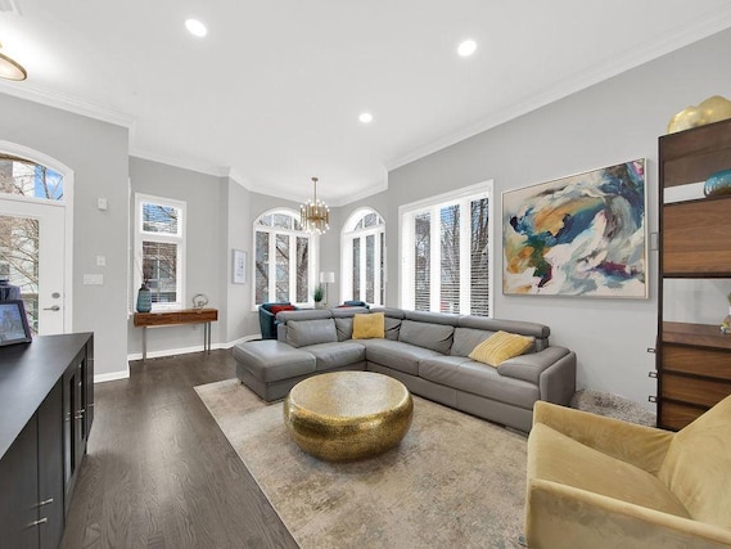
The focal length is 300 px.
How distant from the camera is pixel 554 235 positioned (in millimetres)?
3055

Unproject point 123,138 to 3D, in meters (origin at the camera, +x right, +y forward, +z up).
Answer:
(-2.97, 3.76, 1.68)

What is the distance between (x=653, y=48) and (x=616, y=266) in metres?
1.81

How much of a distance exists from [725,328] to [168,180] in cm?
645

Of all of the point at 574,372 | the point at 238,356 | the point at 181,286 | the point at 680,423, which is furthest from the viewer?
the point at 181,286

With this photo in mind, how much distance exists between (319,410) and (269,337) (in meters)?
3.68

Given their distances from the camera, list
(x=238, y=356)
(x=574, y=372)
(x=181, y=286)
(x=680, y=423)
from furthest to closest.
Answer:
(x=181, y=286) > (x=238, y=356) > (x=574, y=372) > (x=680, y=423)

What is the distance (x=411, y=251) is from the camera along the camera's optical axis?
4.80m

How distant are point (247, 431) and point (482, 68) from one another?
150 inches

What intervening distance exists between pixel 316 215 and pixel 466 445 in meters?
4.14

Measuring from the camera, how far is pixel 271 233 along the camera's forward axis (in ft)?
21.6

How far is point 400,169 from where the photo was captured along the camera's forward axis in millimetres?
4875

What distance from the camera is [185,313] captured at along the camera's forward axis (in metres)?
4.74

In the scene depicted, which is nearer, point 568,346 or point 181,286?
point 568,346

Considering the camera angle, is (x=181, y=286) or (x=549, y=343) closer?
(x=549, y=343)

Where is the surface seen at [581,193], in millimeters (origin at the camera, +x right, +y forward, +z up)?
(2067, 2888, 775)

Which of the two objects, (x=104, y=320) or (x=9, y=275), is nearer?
(x=9, y=275)

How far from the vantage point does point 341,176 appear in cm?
581

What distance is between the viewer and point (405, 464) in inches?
80.6

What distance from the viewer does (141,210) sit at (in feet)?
15.5

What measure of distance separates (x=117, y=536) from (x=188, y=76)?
353 centimetres

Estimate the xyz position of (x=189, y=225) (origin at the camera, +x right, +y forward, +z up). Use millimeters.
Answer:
(-2966, 5138, 825)

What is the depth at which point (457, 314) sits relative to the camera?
4128mm
